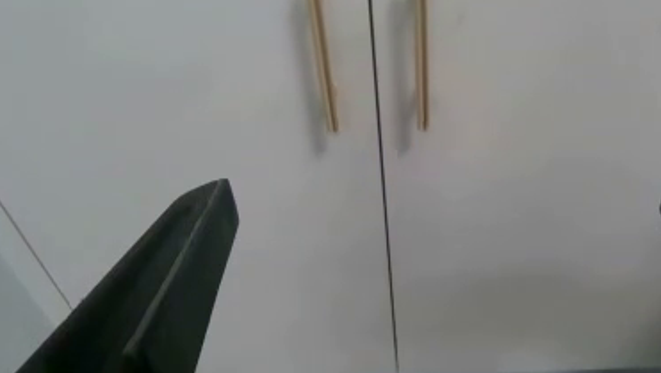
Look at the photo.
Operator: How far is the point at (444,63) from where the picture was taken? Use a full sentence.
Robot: The point at (444,63) has a depth from the camera of 49.7 cm.
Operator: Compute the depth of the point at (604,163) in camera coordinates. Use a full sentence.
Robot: The camera's distance to the point at (604,163) comes out to 55.6 cm.
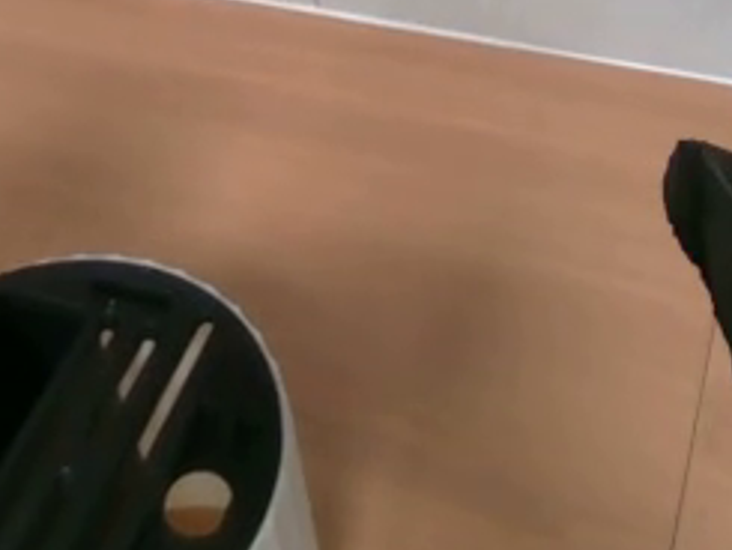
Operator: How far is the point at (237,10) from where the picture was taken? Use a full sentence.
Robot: The point at (237,10) has a depth from the camera of 76.3 cm.
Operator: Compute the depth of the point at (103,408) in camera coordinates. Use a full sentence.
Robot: The camera's distance to the point at (103,408) comes out to 30.0 cm.
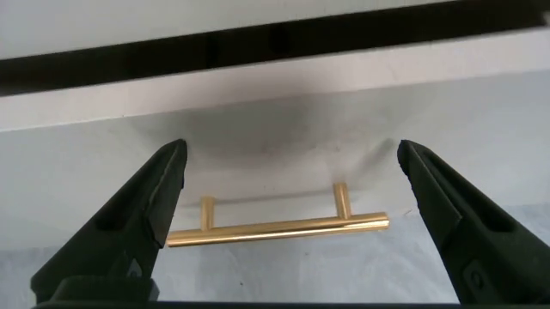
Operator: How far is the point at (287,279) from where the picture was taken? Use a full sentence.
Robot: The point at (287,279) has a depth from the camera of 59.0 cm.
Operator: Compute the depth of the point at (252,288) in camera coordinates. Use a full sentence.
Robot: The camera's distance to the point at (252,288) comes out to 59.6 cm.
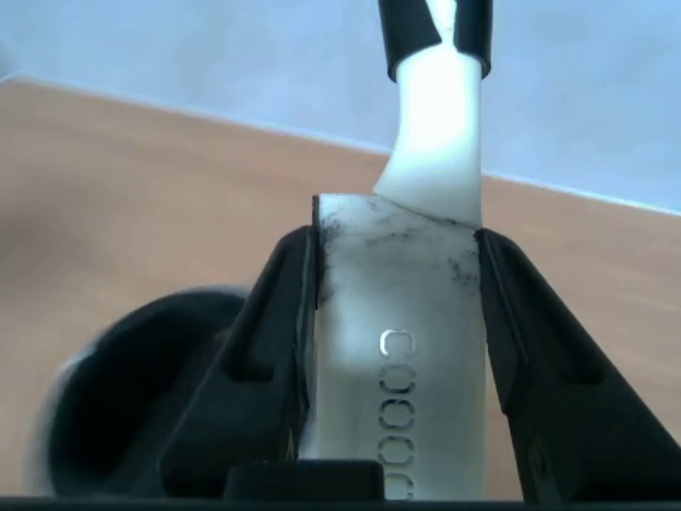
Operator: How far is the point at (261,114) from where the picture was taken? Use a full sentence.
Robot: The point at (261,114) has a depth from the camera of 75.9 cm.
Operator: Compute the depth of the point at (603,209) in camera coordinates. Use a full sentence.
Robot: The camera's distance to the point at (603,209) comes out to 56.7 cm.
